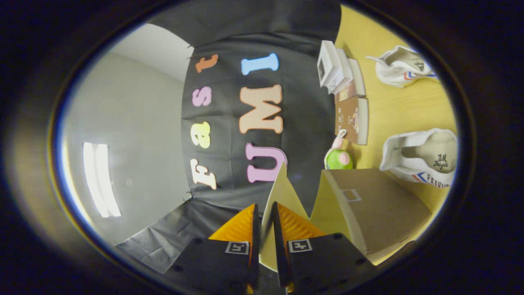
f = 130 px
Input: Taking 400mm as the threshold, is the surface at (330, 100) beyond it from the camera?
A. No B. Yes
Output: B
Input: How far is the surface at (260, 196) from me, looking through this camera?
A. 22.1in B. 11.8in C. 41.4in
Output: C
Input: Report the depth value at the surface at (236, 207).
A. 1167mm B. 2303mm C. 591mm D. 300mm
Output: A
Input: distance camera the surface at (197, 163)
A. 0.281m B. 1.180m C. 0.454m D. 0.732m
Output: B
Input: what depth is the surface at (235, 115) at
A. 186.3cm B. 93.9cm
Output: B
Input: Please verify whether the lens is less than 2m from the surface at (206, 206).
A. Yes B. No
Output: A
